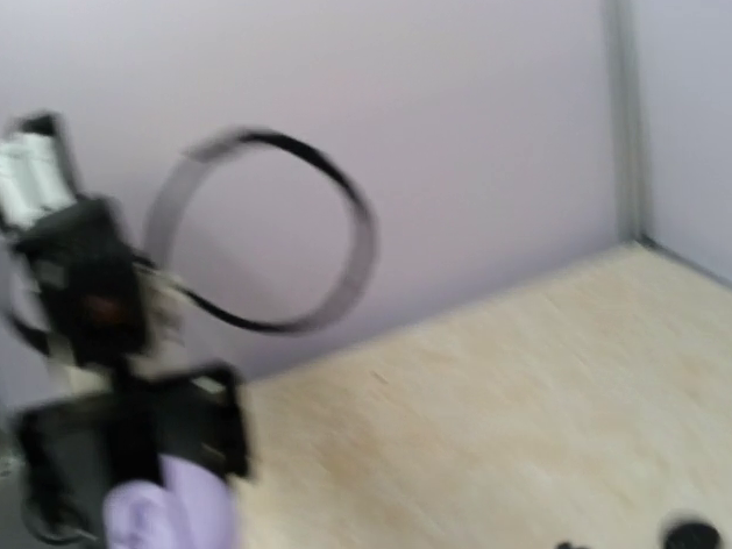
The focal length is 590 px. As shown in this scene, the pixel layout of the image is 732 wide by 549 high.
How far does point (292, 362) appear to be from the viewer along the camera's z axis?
869mm

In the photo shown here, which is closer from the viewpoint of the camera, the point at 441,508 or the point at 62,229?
the point at 62,229

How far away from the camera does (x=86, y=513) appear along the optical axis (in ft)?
0.620

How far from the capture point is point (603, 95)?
0.858 metres

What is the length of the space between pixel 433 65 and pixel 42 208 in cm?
53.8

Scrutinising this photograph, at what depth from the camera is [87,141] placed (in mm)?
674

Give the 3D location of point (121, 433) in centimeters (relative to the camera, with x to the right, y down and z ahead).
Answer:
(-9.8, 6.4, 22.4)

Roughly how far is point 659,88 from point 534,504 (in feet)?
2.062

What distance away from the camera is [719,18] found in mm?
647

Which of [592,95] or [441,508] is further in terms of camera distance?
[592,95]

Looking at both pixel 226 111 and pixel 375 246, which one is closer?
pixel 226 111

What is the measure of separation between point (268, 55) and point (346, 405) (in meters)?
0.442

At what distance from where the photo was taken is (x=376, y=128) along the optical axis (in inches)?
30.53

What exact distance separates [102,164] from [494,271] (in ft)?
1.918

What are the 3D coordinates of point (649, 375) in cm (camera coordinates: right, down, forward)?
(32.1, 11.4, 63.0)

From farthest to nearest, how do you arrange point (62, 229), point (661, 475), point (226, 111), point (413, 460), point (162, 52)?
point (226, 111) > point (162, 52) > point (413, 460) > point (661, 475) > point (62, 229)

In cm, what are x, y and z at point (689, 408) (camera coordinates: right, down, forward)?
(33.7, 14.0, 56.6)

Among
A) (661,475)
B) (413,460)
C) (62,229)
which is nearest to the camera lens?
(62,229)

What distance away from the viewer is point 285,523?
1.838 feet

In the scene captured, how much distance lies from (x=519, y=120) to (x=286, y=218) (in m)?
0.363

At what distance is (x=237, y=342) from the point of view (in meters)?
0.831

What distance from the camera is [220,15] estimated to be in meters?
0.667

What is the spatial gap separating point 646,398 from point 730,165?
0.356 m
